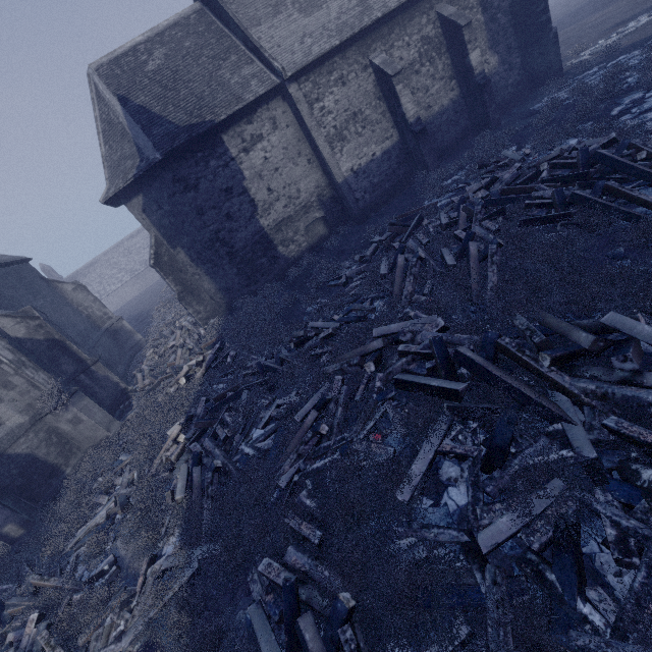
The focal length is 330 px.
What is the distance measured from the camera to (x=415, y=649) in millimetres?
3297

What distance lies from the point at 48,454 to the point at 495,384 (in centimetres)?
1383

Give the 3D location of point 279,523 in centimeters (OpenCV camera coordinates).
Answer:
(-75, 319, 527)

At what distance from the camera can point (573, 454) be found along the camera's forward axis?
384 centimetres

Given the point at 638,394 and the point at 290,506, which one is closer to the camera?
the point at 638,394

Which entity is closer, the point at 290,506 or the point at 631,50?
the point at 290,506

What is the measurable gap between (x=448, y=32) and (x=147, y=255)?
5891 centimetres

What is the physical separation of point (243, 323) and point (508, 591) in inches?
457

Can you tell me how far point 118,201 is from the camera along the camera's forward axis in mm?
16844

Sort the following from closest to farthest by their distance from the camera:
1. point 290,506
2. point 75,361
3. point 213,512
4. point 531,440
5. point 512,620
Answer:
point 512,620
point 531,440
point 290,506
point 213,512
point 75,361

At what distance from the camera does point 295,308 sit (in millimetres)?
12719

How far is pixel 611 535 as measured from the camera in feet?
10.4

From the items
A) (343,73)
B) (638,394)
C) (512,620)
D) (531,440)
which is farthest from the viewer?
(343,73)

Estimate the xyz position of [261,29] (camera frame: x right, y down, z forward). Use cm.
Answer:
(-276, -1265, 1389)

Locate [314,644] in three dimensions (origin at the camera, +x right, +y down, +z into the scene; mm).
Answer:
(-126, 3422, 3504)

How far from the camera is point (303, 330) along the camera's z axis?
31.0 ft

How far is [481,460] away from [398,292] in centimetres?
512

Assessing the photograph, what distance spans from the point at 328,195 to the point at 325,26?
6.67 meters

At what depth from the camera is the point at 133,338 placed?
829 inches

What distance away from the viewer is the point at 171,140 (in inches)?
511

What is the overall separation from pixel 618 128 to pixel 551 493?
10.8 meters

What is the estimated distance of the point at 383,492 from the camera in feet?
15.3

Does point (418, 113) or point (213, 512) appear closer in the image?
point (213, 512)
